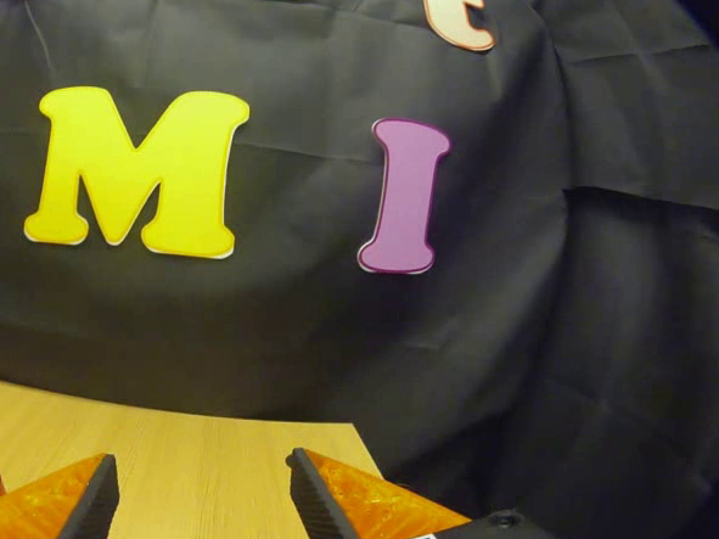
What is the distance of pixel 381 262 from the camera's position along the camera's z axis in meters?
0.697

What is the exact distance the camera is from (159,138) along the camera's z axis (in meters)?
0.529

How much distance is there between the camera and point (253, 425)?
0.701 m

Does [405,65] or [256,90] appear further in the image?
[405,65]

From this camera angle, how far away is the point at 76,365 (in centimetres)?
54.9

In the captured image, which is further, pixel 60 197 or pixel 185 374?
pixel 185 374

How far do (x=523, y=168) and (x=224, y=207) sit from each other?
26.12 inches

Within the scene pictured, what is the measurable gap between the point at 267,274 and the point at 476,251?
0.432m

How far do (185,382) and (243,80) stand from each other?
0.631 metres

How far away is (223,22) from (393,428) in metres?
1.003

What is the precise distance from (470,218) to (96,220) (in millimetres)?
690

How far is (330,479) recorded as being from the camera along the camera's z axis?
0.119 m

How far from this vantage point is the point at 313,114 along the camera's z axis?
0.625 metres

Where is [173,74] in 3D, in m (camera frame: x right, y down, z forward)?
(-0.277, -0.384, 0.528)

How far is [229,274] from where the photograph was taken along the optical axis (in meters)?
0.603

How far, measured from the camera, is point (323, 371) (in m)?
0.729

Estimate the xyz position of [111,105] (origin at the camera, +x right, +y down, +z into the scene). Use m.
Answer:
(-0.376, -0.322, 0.492)

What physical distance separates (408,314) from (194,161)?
49.8 cm

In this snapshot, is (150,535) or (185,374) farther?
(185,374)

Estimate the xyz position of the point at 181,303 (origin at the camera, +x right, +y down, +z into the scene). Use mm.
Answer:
(-288, 64, 585)

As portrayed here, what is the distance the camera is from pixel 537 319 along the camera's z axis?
2.895 feet
